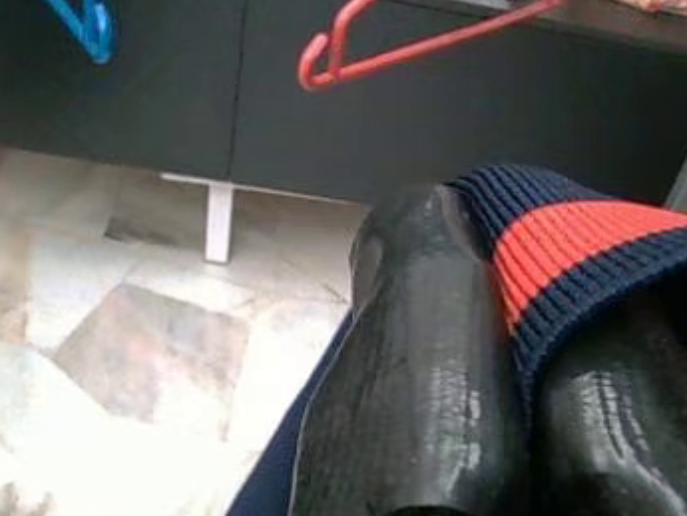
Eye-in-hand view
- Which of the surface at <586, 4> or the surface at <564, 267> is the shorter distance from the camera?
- The surface at <564, 267>
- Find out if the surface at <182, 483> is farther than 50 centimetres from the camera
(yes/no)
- Yes
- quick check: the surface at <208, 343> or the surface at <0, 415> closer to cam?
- The surface at <0, 415>
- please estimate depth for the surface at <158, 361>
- 122.5 centimetres
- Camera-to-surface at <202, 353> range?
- 124.9 centimetres
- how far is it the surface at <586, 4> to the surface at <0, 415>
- 98.8 centimetres
